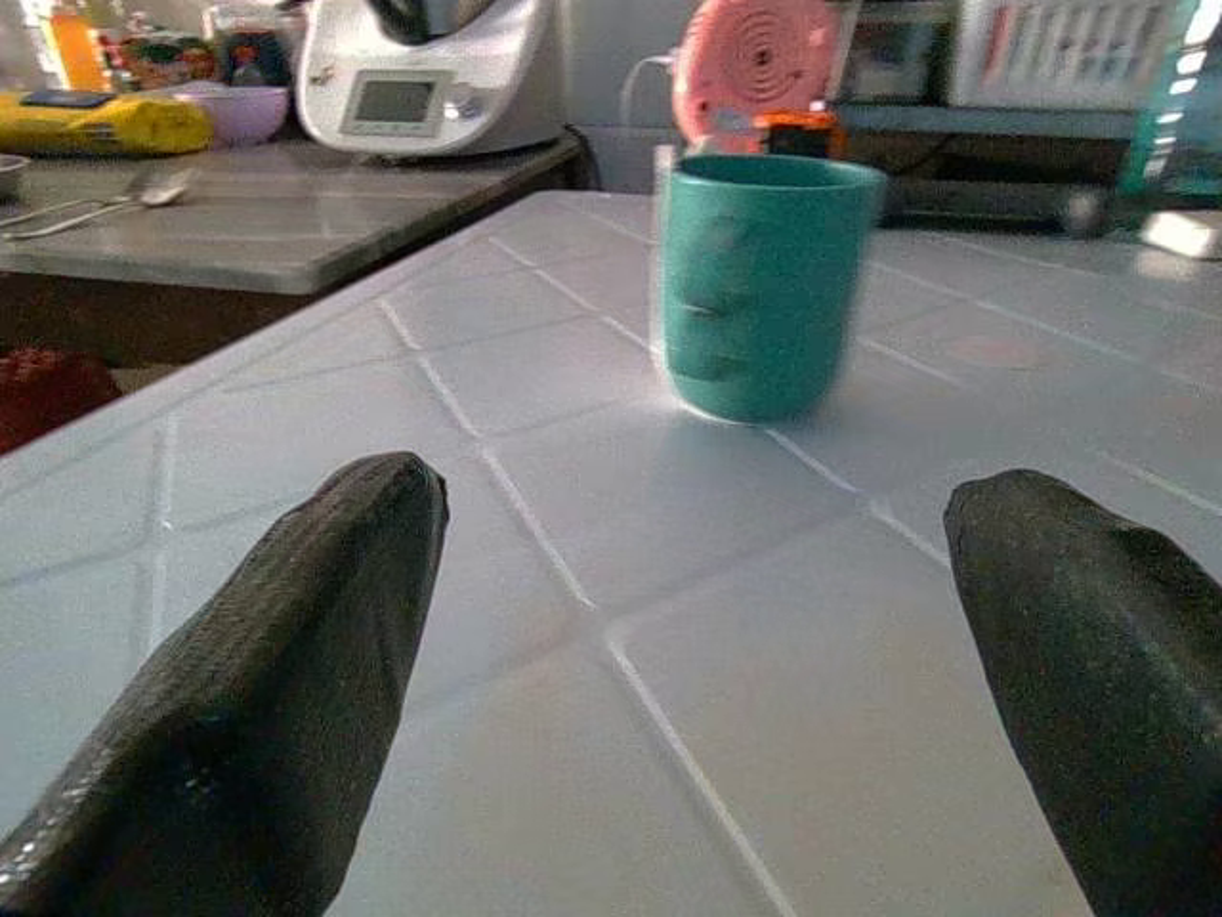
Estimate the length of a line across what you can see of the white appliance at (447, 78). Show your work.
Real span ~ 30.6 cm
Endpoints: (298, 78), (560, 78)
Span in the image = 560 - 298 = 262 px
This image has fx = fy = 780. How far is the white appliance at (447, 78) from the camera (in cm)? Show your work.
Depth = focal length * real span / span in the image = 780 * 30.6 / 262 = 91.1 cm
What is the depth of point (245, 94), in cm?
108.0
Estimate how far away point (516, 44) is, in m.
0.84
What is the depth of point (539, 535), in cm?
24.5
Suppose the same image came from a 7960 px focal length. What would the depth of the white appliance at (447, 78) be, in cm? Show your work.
Depth = focal length * real span / span in the image = 7960 * 30.6 / 262 = 929.7 cm
